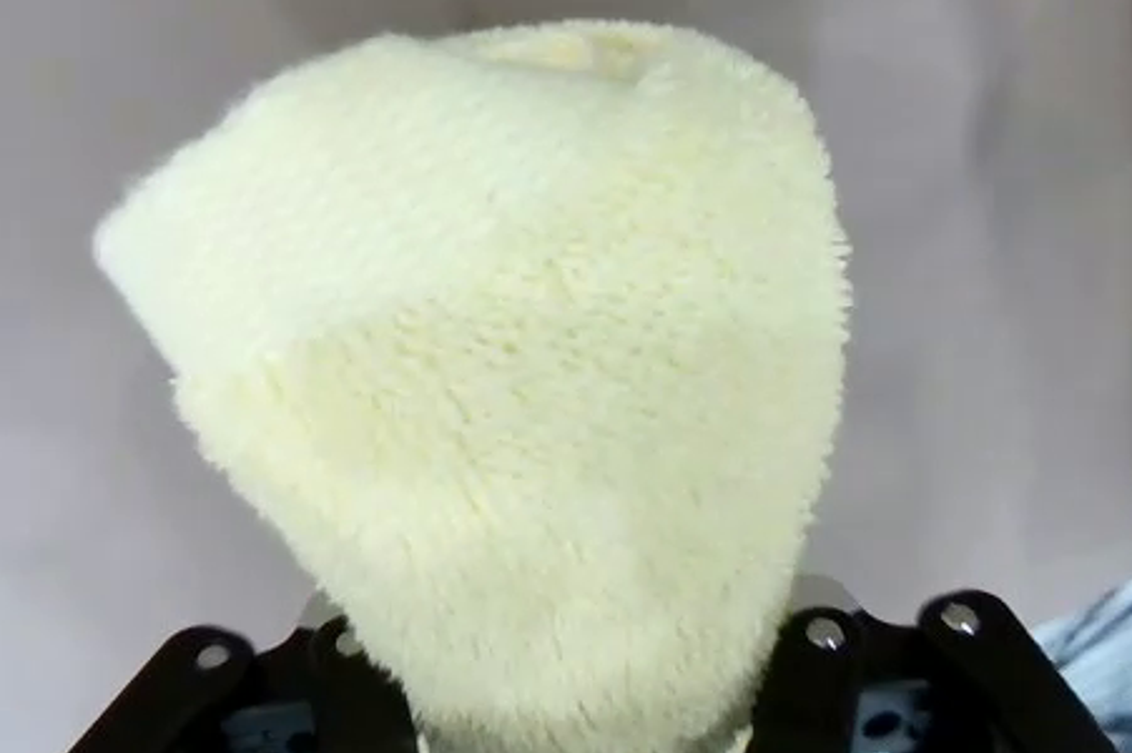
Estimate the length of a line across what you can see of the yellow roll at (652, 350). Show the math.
True size ~ 7.4 cm
Endpoints: (310, 572), (843, 227)
Apparent size = sqrt((843 - 310)**2 + (572 - 227)**2) = 635 px
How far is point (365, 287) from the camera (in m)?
0.093
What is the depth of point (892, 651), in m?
0.104
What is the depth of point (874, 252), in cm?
17.8
